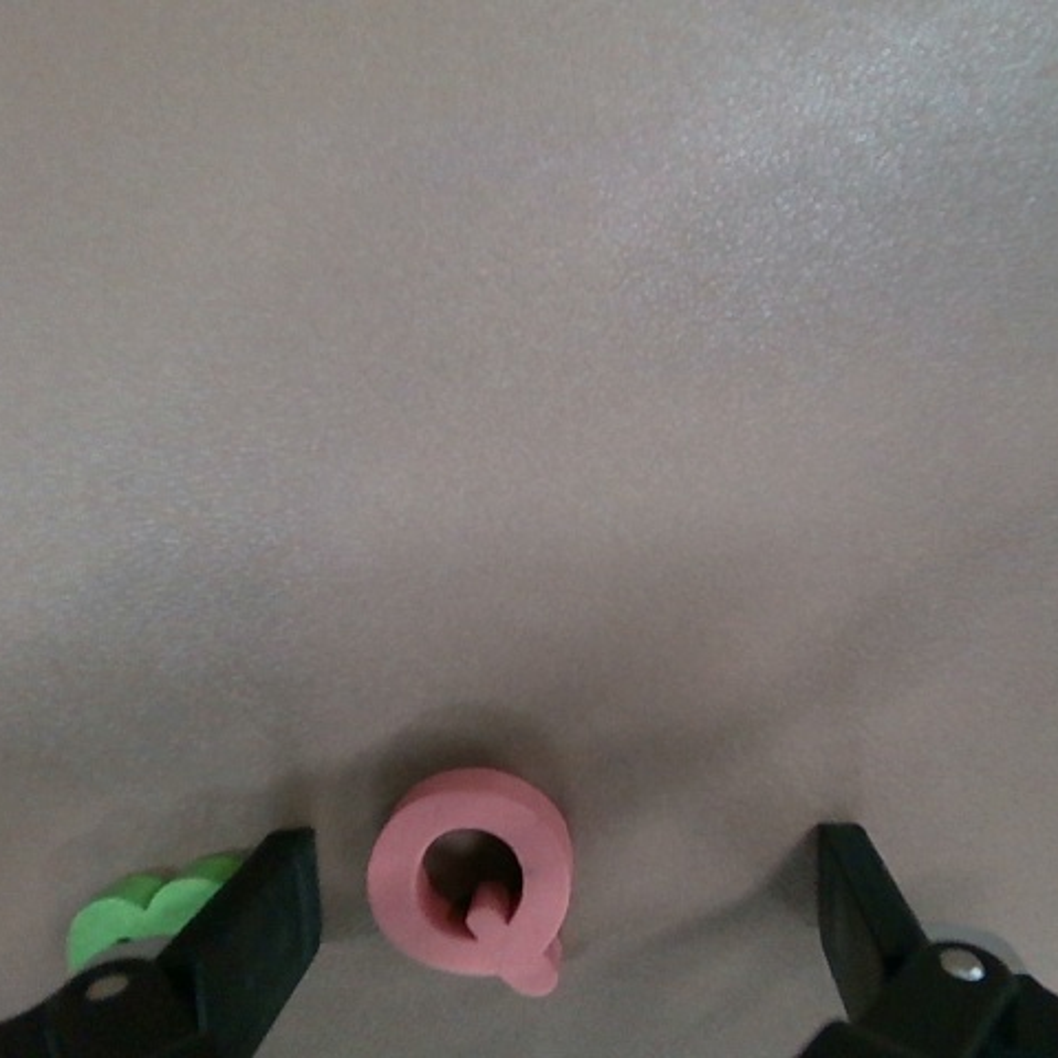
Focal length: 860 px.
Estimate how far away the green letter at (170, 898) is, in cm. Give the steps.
Actual span ≈ 2.8 cm
Edge pixels: (69, 935), (227, 878)
Span in the image = √((227 - 69)² + (935 - 878)²) = 168 px
Depth = focal length × actual span / span in the image = 860 × 2.8 / 168 = 14.3 cm
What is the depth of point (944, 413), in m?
0.135
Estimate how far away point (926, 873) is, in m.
0.145
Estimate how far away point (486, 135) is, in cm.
13.0
